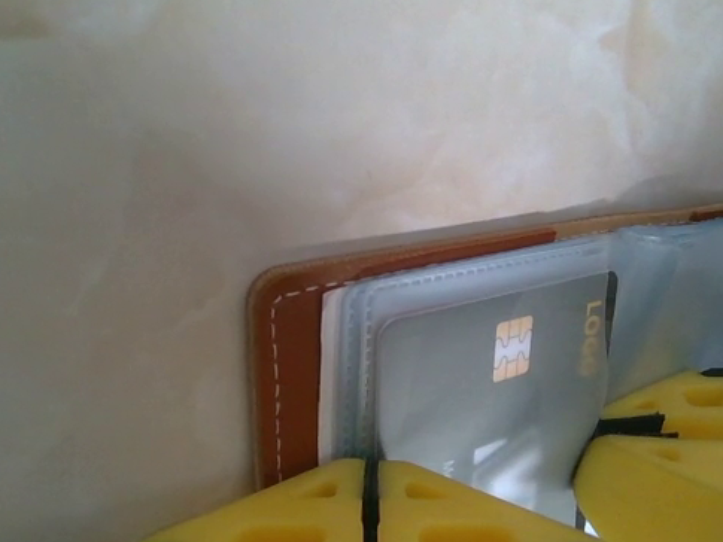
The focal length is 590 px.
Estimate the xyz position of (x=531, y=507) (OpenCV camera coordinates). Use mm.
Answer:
(34, 47, 116)

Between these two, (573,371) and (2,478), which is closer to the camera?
(2,478)

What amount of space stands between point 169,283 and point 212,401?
1.8 centimetres

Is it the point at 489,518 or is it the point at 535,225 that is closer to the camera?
the point at 489,518

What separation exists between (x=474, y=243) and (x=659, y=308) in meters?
0.06

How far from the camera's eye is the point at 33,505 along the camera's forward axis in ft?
0.23

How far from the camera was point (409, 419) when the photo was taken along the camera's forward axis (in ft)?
0.31

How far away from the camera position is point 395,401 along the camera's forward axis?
9.2cm

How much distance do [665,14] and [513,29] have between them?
0.134 feet

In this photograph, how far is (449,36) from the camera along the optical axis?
84mm

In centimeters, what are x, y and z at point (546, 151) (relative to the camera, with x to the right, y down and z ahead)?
(3.2, -2.1, 10.2)

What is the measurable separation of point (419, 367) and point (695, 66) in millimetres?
88

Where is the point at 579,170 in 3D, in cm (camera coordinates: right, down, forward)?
(4.1, -1.9, 10.9)

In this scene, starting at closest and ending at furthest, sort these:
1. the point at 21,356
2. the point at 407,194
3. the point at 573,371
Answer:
1. the point at 21,356
2. the point at 407,194
3. the point at 573,371

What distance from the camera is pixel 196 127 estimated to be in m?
0.07

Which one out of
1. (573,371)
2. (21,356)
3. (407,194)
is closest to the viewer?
(21,356)

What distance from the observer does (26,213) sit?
6.1 cm

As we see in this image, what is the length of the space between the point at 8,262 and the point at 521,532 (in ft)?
0.21

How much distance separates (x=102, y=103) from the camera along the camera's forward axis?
0.203 ft

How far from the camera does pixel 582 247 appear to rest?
0.358 ft

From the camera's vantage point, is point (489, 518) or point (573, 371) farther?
point (573, 371)

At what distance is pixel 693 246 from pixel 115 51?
4.79 inches

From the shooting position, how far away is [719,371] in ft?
0.45
